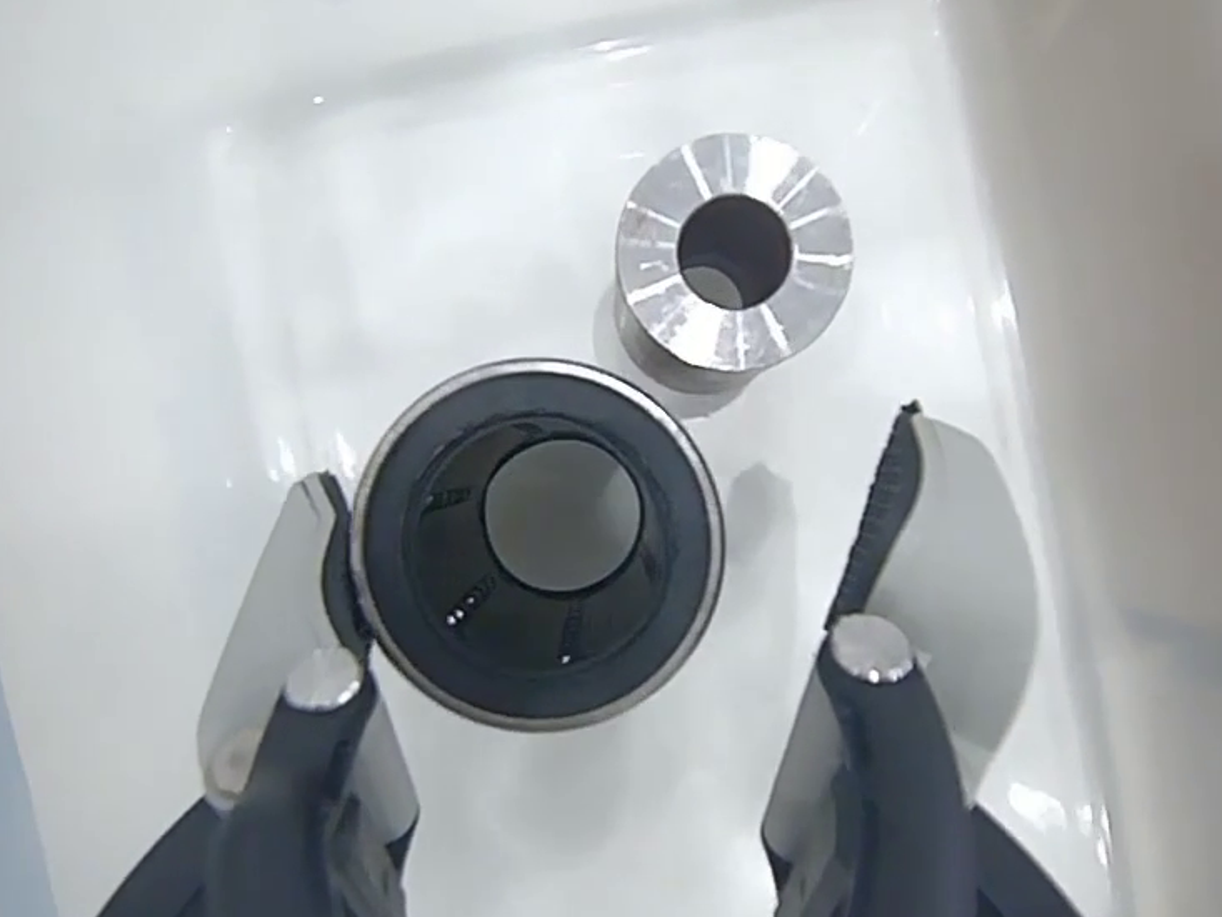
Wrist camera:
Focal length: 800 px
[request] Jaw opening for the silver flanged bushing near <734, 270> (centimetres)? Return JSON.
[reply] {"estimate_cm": 3.8}
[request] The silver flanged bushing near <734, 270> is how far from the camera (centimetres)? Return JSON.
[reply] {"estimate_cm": 13.2}
